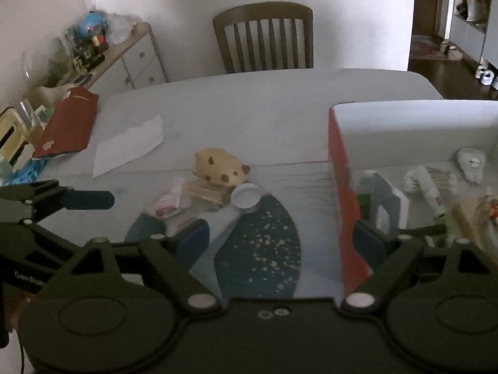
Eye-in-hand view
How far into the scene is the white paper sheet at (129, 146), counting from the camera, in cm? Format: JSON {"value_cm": 47.1}
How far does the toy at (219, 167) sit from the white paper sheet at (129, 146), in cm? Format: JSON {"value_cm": 25.6}
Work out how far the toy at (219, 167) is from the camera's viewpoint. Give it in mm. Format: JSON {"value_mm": 348}
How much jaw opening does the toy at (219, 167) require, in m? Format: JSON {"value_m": 0.047}
